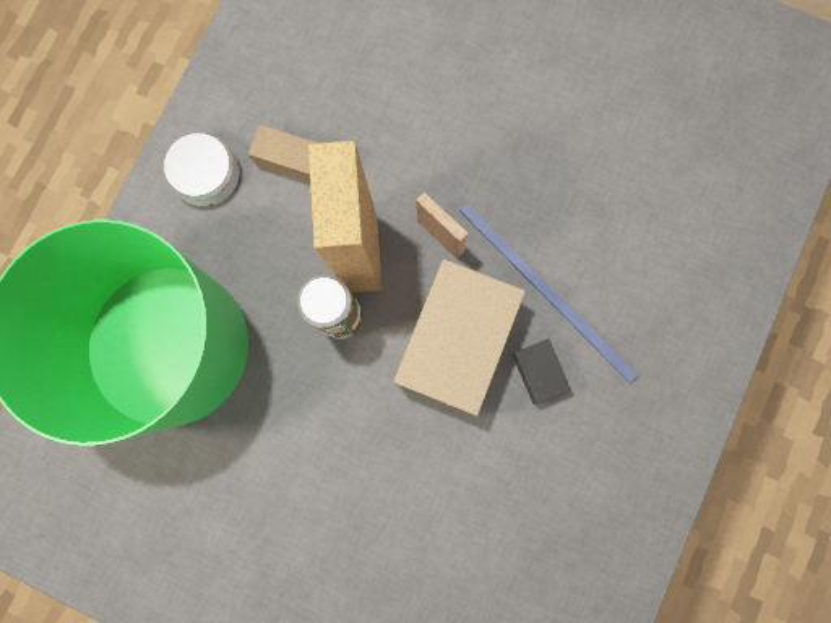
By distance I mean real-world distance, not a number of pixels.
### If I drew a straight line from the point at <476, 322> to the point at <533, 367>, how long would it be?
9.1 cm

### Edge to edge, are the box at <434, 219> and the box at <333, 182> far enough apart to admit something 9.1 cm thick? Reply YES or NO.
NO

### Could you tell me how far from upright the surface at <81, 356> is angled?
5 degrees

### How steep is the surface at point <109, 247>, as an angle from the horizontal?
87 degrees

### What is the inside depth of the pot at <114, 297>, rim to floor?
17.0 cm

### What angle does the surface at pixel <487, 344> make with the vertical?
90 degrees

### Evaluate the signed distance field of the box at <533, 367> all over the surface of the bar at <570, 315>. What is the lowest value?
3.6 cm

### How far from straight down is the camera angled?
8 degrees

